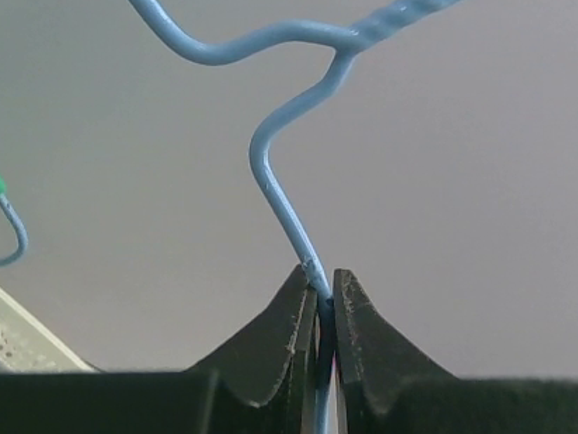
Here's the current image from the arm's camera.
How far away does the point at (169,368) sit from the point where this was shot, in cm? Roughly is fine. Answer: Roughly 76 centimeters from the viewpoint.
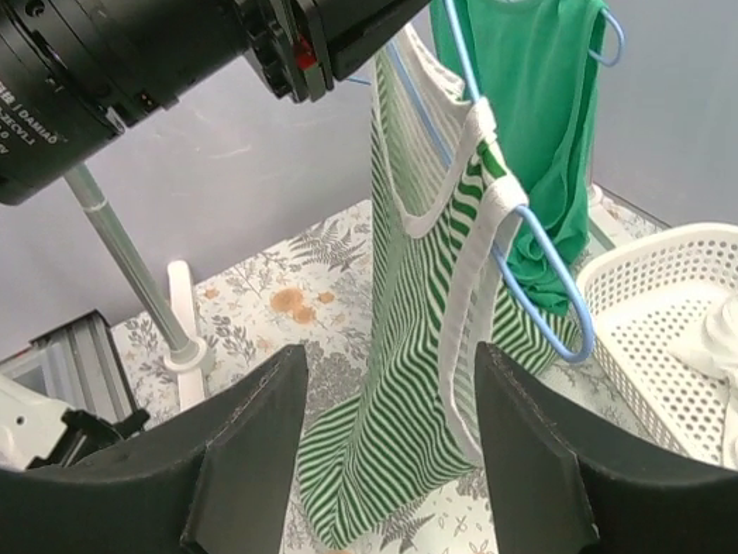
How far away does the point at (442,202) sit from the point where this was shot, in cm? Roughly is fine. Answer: Roughly 25 centimeters from the viewpoint.
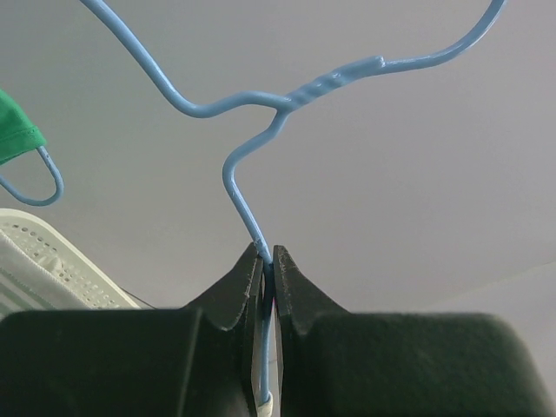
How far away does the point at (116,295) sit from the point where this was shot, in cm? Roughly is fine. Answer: Roughly 53 centimeters from the viewpoint.
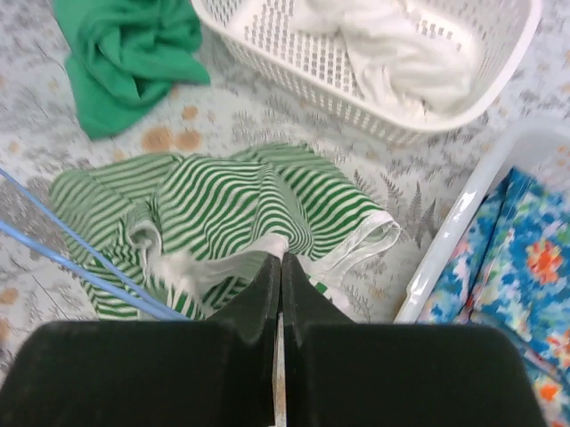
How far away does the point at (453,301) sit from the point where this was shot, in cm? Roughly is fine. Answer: Roughly 30 centimeters from the viewpoint.
